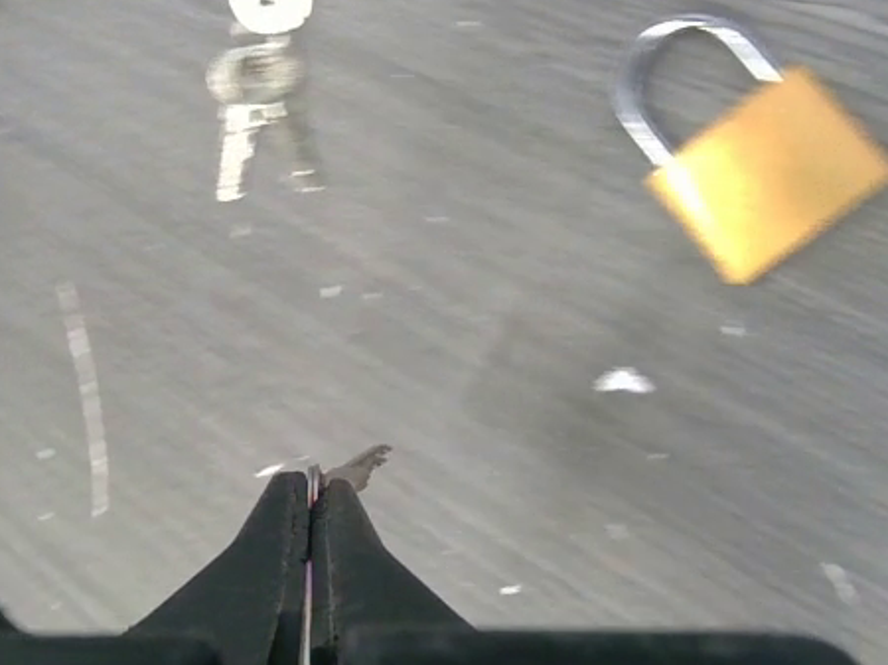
Operator: Assuming grippers parked at each side edge of the image and the closer one picks things up, will the left gripper pick up the brass padlock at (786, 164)?
Robot: no
Operator: If this photo were printed across a two-page spread, which page would the brass padlock be on, right or left?
Robot: right
